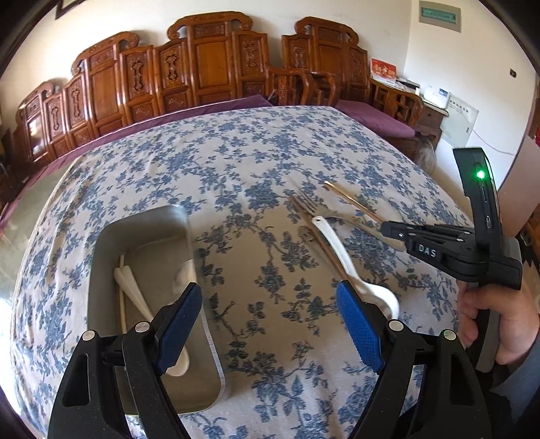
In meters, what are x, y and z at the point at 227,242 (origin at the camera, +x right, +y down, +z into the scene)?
(-0.053, 0.016, 0.254)

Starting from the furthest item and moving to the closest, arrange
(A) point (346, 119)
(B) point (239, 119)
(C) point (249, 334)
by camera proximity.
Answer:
(A) point (346, 119), (B) point (239, 119), (C) point (249, 334)

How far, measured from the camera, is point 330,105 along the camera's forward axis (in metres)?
0.764

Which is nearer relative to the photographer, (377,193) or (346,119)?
(377,193)

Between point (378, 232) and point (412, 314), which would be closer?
point (412, 314)

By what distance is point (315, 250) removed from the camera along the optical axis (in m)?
0.249

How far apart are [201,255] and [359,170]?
1.078 ft

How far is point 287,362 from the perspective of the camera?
164 millimetres

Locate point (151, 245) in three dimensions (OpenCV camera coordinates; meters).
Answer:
(-0.155, 0.020, 0.242)

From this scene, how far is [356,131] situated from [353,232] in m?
0.412

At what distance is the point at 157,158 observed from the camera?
1.290ft

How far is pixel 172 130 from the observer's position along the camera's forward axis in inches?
19.90

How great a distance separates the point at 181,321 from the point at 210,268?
14.9 cm

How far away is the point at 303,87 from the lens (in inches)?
27.13

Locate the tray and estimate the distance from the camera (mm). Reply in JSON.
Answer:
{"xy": [142, 223], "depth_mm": 218}

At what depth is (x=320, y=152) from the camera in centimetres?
41.3

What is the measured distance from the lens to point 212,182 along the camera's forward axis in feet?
1.097

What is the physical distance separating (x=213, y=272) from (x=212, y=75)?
1242mm
